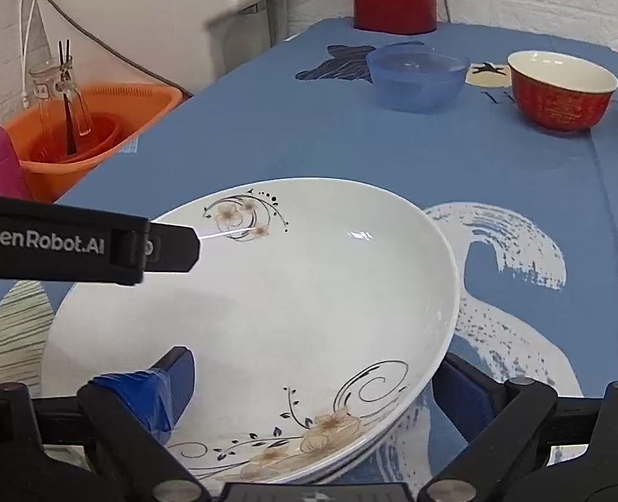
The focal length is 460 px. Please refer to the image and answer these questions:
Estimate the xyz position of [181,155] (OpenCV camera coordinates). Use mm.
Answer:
(-110, -82, 389)

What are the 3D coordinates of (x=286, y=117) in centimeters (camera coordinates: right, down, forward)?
(-2.1, -12.6, 43.0)

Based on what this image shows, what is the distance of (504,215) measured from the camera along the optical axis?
29.0cm

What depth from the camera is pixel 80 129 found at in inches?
27.83

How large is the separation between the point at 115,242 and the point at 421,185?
247 mm

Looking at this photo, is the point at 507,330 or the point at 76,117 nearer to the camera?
the point at 507,330

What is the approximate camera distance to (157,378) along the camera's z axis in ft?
0.34

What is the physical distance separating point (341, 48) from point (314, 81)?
14.3cm

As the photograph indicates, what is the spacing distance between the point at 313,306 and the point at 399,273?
0.04m

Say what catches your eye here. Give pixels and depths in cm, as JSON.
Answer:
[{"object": "red bowl", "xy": [561, 90], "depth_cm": 32.7}, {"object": "blue plastic bowl", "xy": [416, 77], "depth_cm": 39.3}]

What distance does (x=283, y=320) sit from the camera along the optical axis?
193mm

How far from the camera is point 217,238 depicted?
218 mm

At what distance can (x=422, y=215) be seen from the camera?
0.18 metres

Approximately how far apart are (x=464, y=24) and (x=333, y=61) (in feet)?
1.06

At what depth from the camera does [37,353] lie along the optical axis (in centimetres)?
23.0

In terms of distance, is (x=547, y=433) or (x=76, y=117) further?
(x=76, y=117)

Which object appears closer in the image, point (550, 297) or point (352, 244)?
point (352, 244)

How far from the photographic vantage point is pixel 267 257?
21.4 cm
